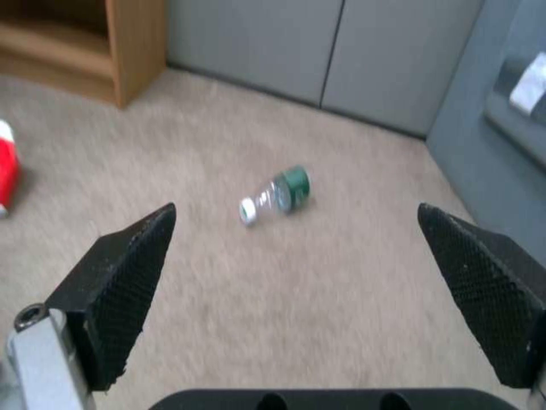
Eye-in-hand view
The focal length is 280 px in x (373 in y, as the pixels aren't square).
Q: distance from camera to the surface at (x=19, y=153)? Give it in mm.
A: about 449 mm
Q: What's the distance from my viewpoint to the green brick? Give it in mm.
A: no green brick visible
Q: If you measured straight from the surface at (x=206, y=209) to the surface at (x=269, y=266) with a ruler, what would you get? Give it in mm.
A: about 130 mm
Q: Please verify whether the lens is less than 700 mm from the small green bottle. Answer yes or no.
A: yes
